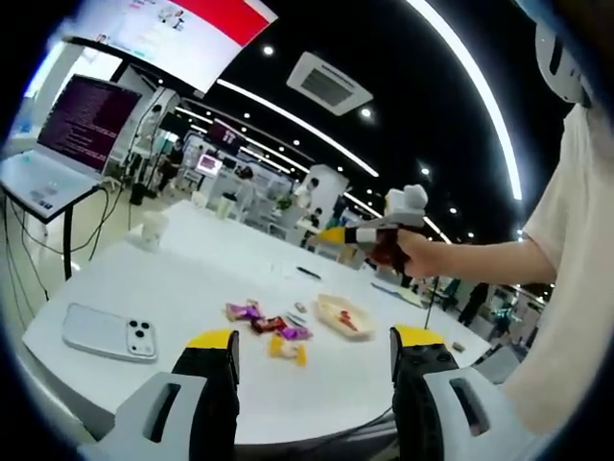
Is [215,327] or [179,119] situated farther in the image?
[179,119]

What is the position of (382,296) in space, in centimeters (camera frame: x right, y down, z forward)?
(43.7, 37.4, 115.1)

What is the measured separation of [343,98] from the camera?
82.80 inches

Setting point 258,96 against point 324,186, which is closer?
point 258,96

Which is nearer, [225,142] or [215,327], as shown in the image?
[215,327]

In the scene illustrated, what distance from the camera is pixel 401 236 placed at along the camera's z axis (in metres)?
0.304

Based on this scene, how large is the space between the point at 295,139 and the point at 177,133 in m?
3.332

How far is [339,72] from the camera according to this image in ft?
5.416

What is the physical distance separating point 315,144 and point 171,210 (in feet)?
16.852

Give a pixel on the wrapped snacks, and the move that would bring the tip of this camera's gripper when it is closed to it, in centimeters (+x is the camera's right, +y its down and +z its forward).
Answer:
(269, 327), offset (-8.1, 13.4, 25.0)

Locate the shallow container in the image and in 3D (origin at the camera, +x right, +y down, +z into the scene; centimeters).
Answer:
[343, 315], at (10.5, 25.6, 60.7)

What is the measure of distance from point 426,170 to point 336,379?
4160 millimetres

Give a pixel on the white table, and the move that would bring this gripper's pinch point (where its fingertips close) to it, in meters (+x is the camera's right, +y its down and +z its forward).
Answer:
(192,279), offset (-0.268, 0.050, 0.279)

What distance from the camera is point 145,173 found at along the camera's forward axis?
9.066ft

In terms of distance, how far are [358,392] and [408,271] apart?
0.248 metres

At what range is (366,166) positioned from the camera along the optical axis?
4270mm

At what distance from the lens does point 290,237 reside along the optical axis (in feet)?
10.250

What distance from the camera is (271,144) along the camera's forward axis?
5418 mm

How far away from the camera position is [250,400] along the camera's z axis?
19.6 centimetres

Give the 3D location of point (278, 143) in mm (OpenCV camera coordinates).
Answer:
(-911, -2595, 5353)
